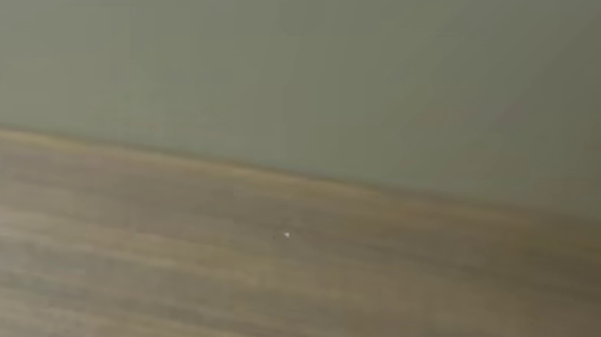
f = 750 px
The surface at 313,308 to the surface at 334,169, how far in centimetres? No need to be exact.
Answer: Approximately 20 centimetres
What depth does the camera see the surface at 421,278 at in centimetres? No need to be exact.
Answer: Approximately 51 centimetres
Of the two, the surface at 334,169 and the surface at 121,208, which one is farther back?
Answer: The surface at 334,169
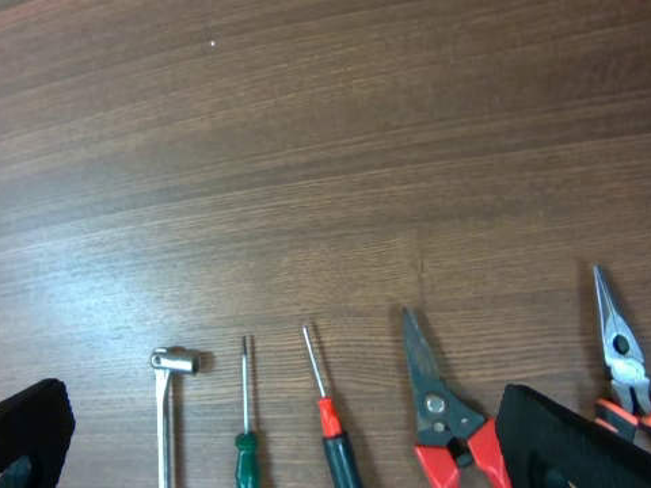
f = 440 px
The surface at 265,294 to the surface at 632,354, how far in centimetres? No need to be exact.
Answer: Approximately 22 centimetres
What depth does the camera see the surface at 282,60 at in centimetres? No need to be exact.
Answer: Approximately 34 centimetres
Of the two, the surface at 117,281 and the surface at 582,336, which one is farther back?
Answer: The surface at 117,281
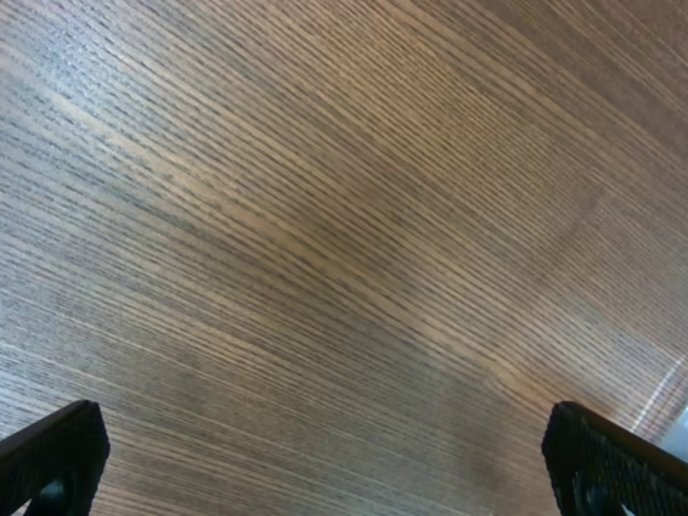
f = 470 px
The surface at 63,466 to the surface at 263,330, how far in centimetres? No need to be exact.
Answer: Approximately 10 centimetres
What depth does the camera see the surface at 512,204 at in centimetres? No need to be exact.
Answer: Approximately 19 centimetres
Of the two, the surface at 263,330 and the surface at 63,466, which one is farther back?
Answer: The surface at 263,330
